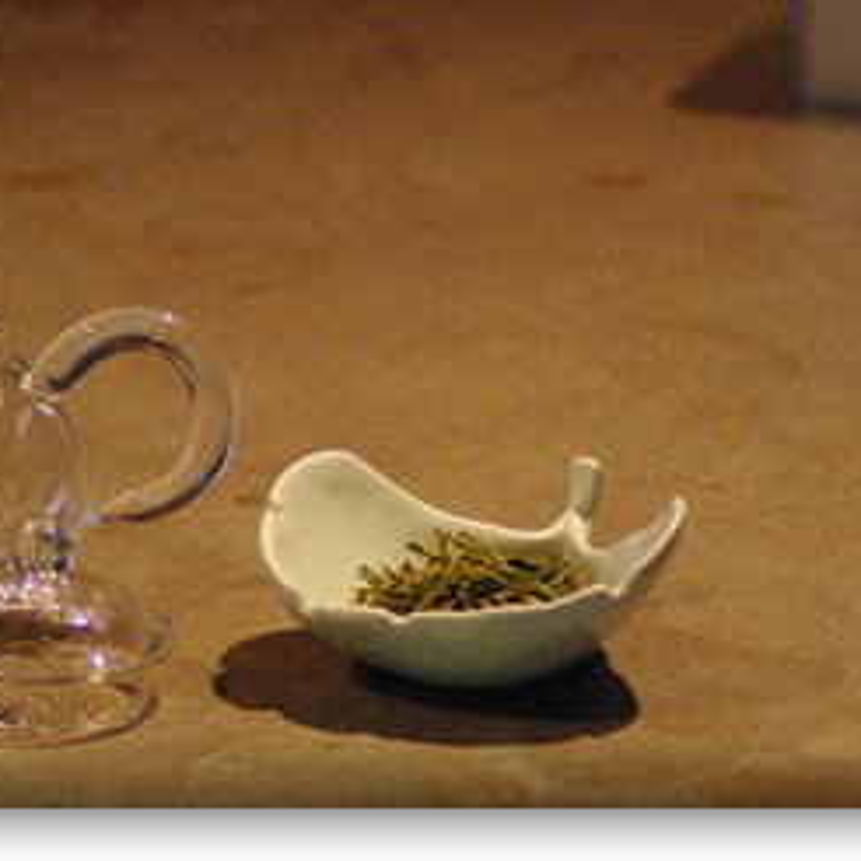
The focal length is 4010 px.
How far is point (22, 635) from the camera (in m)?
0.831
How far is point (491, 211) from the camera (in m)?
1.151
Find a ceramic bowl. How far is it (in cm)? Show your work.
Position in the image: (449, 645)
Endpoints: (260, 547), (642, 600)
Size in the image = sqrt((642 - 260)^2 + (600 - 547)^2) = 386 px
Actual size ≈ 8.0 cm
Distance = focal length * actual size / size in the image = 4010 * 8.0 / 386 = 83.1 cm
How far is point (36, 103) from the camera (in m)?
1.268
